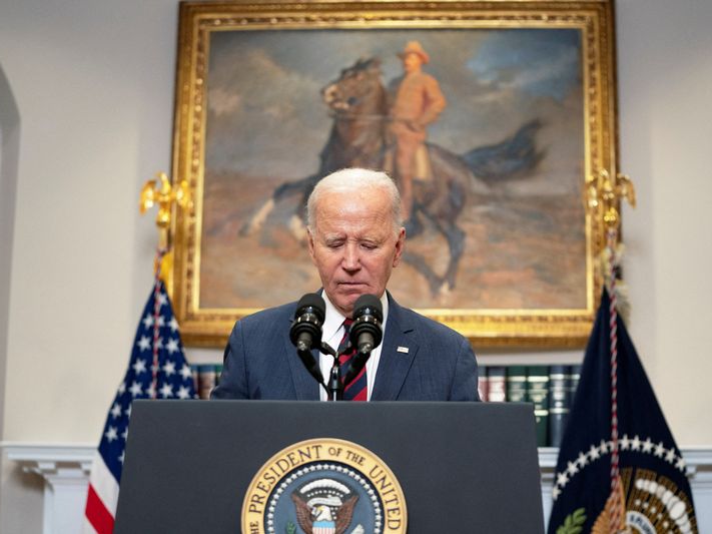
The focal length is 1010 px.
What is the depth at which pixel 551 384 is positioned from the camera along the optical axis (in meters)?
5.60

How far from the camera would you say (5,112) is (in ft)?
20.5

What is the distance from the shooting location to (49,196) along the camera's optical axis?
6.05 m

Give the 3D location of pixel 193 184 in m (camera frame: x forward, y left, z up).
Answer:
(5.99, 0.96, 0.49)

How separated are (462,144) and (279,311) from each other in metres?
3.31

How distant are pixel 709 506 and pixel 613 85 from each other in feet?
8.01

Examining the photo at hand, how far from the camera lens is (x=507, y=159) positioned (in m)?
5.96

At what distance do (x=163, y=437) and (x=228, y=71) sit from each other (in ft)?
14.7

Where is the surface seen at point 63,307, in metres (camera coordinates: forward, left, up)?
(5.95, 1.72, -0.24)

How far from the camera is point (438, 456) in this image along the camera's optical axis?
1.87m

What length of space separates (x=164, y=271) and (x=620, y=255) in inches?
100

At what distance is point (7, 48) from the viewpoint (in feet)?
20.2

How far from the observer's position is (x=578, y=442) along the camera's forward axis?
5.27 m

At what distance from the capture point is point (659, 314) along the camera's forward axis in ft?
19.0

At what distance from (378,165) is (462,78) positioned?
2.44ft

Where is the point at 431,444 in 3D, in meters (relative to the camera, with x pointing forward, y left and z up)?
(1.88, -0.14, -0.33)

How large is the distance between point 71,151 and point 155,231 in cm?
71

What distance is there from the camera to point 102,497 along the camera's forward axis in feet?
17.4
